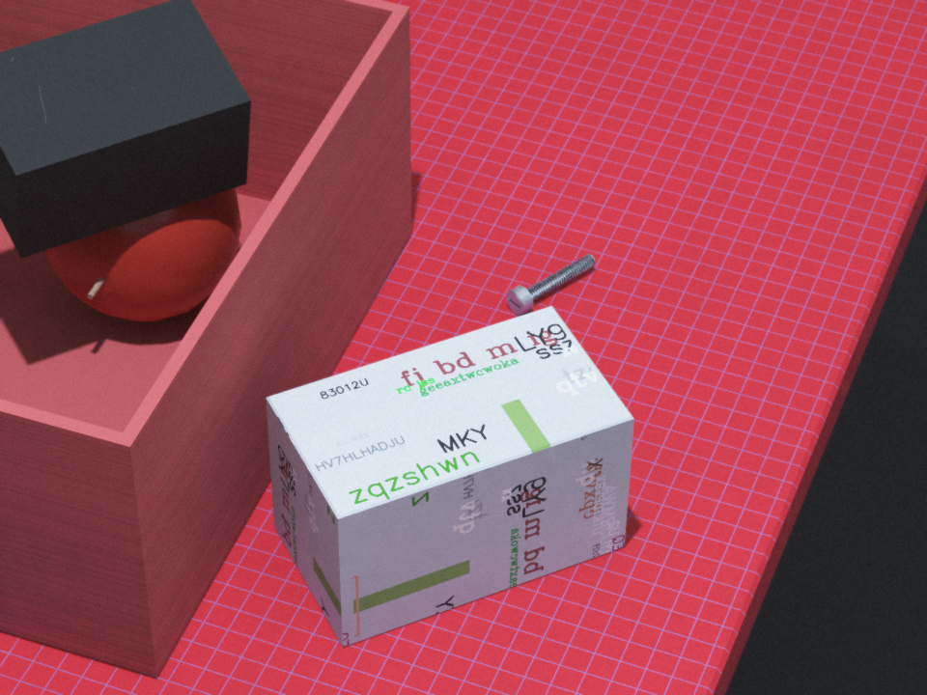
The bolt near (526, 296) — depth?
A: 17.7 inches B: 42.4 inches C: 65.6 inches D: 27.4 inches
B
Given the spot at (840, 681) and the spot at (500, 383), return the one closer to the camera.
A: the spot at (840, 681) B: the spot at (500, 383)
B
Say which is nearer to the lens: the box near (449, 473) or the spot at (764, 175).
A: the spot at (764, 175) B: the box near (449, 473)
B
At what distance from the camera does the spot at (138, 616) appear?
A: 20.2 inches B: 36.3 inches C: 11.2 inches
B
Estimate how far the box near (449, 473) lies from the bolt near (526, 296) in the physical scene.
A: 6.8 inches B: 12.2 inches
A
In this picture, how far from the camera is the spot at (344, 612)?
A: 19.9 inches B: 68.9 inches C: 128.0 inches D: 37.0 inches
D
Guess how far the spot at (214, 73) is from the lens.
A: 20.1 inches B: 38.9 inches
B
Let me know the depth of the spot at (260, 491).
A: 73.2 inches B: 21.4 inches C: 39.6 inches D: 135.3 inches
C
